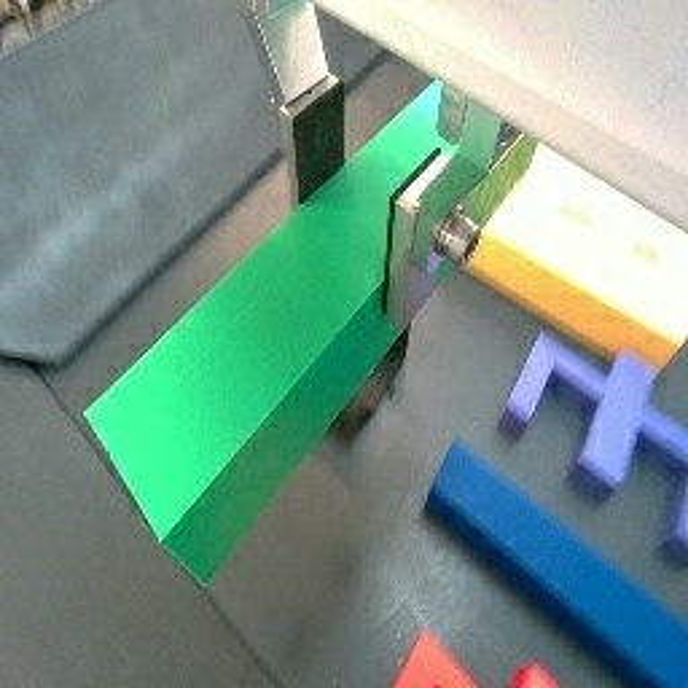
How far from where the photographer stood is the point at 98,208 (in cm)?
43.3

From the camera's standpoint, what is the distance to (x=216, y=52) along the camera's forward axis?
513 millimetres

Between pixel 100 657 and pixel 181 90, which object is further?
pixel 181 90

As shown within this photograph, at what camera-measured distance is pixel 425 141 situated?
0.159 meters

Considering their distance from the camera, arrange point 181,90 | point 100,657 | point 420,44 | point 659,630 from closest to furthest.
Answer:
point 420,44, point 100,657, point 659,630, point 181,90

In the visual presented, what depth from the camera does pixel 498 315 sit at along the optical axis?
1.423ft

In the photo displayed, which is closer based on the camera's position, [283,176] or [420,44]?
[420,44]

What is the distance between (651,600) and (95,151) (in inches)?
22.18

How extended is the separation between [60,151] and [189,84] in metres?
0.153

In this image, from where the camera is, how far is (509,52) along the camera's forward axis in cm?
5.9

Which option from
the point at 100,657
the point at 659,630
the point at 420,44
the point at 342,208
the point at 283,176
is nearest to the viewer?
the point at 420,44

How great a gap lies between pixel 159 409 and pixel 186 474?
17 mm

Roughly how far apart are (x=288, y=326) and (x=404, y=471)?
26.5 centimetres

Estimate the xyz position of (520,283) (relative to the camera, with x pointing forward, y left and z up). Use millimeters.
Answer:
(426, -187, 46)

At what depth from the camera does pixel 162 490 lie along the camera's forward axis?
0.100m

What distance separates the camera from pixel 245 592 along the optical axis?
0.319 m

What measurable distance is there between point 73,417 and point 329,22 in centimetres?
51.7

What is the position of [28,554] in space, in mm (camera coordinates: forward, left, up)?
(279, 207, -107)

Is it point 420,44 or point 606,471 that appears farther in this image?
point 606,471

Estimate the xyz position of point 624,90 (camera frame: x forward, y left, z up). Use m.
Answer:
(0.051, -0.036, 0.024)

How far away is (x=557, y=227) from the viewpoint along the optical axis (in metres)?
0.415

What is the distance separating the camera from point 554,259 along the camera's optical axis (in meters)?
0.395

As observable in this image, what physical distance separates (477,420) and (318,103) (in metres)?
0.304
